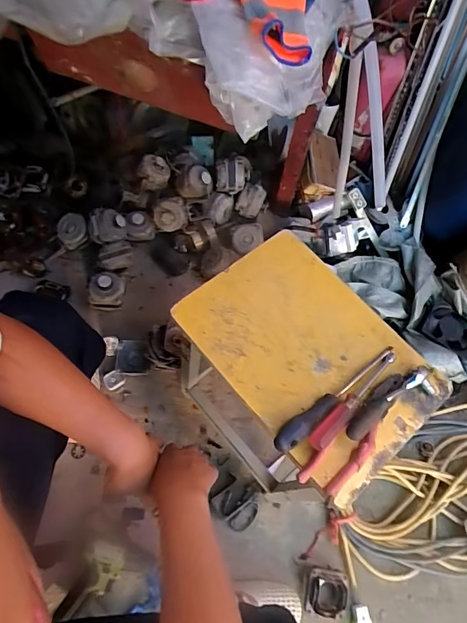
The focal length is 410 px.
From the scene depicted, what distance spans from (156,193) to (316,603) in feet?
3.169

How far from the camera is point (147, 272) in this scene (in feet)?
3.509

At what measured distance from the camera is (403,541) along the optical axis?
866mm

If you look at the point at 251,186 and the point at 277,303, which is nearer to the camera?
the point at 277,303

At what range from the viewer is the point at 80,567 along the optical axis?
2.452 ft

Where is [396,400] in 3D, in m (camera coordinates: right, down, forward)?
(0.213, 0.116, 0.539)

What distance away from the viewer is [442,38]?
34.66 inches

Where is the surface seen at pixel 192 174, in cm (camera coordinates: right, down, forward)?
(-10.3, -33.9, 102.3)

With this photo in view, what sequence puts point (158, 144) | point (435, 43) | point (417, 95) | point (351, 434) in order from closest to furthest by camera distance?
point (351, 434), point (435, 43), point (417, 95), point (158, 144)

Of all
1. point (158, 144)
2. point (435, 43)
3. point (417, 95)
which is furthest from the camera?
point (158, 144)

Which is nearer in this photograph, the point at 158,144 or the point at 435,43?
the point at 435,43

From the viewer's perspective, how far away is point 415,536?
877 millimetres

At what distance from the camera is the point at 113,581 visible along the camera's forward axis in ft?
2.467

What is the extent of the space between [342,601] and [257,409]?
1.801ft

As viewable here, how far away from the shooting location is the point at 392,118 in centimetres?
107.6

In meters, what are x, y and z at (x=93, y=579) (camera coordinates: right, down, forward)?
(-0.249, 0.478, 0.737)

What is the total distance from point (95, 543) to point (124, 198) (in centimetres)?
74.9

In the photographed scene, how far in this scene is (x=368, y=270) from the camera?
1.059 metres

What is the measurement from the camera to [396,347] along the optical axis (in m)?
0.578

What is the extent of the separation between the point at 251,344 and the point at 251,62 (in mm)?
332

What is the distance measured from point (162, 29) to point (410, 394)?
0.534 meters

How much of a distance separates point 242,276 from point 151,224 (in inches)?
21.11

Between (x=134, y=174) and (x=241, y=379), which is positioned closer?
(x=241, y=379)
